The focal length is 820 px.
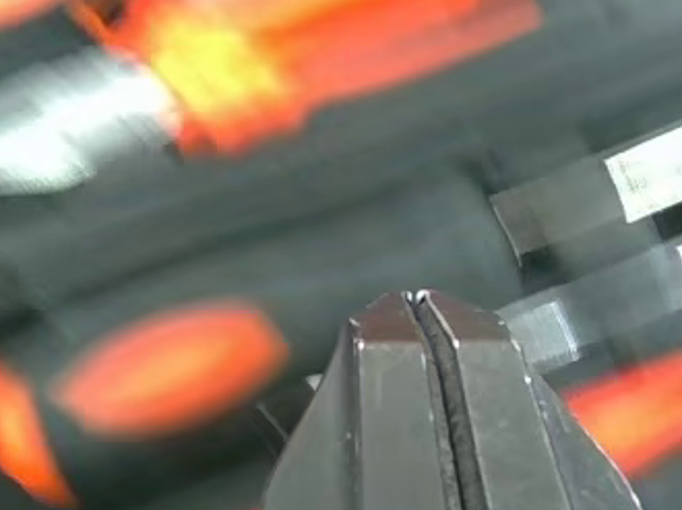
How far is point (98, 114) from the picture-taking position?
0.166 metres

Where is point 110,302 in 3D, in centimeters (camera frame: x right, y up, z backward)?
(-3.2, -0.7, -11.3)

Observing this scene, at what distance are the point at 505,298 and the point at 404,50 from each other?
77mm

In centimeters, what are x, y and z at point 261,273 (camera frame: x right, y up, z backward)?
(-1.1, -0.3, -11.6)

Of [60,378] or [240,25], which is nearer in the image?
[60,378]

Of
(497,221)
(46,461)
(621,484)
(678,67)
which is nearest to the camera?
(621,484)

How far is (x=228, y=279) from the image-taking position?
0.115m

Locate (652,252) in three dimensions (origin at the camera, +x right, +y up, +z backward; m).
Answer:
(0.057, 0.000, -0.148)

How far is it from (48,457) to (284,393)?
0.098 ft

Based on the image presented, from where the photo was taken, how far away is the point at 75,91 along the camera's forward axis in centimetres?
17.1

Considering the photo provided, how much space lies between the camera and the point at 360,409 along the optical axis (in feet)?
0.197

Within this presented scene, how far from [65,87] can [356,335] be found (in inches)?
4.97

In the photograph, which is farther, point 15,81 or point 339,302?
point 15,81

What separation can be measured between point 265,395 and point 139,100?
0.086 meters

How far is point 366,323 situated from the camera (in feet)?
0.235

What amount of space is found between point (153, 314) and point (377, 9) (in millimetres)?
105

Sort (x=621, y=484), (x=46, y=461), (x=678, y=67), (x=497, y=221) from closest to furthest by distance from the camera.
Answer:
1. (x=621, y=484)
2. (x=46, y=461)
3. (x=497, y=221)
4. (x=678, y=67)

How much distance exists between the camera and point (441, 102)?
0.164 m

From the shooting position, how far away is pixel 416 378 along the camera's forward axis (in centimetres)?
6.3

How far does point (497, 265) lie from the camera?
0.396 feet

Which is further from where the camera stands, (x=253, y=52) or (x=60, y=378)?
(x=253, y=52)

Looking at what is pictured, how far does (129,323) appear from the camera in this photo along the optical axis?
0.362 ft
